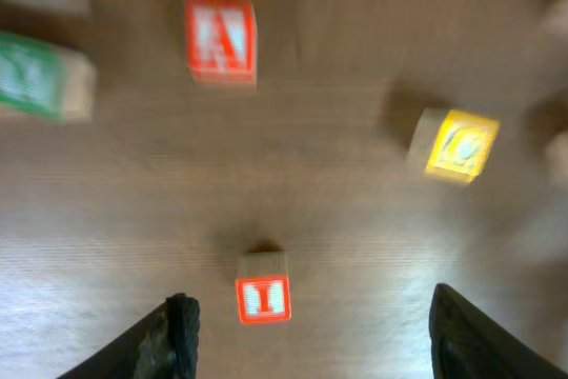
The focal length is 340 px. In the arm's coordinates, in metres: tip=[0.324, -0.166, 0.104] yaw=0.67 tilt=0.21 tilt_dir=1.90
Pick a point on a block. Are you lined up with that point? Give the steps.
Block: at (454, 133)
Where the gripper would land: (287, 196)
Gap right in the image: about 0.086 m
Gap up in the image: about 0.042 m
Image right, in the arm's axes = (cos(yaw), sin(yaw)) = (cos(0.67), sin(0.67)) = (0.784, 0.621)
Image up, in the arm's axes = (-sin(yaw), cos(yaw)) = (-0.621, 0.784)
Move = gap right * image right + gap up * image up = 0.086 * (0.784, 0.621) + 0.042 * (-0.621, 0.784) = (0.041, 0.086) m
Target = tip + move = (0.324, -0.166) + (0.041, 0.086) = (0.365, -0.080) m
Distance to move = sqrt(0.041^2 + 0.086^2) = 0.095 m
Lined up (within 0.02 m)? 0.095 >= 0.02, so no
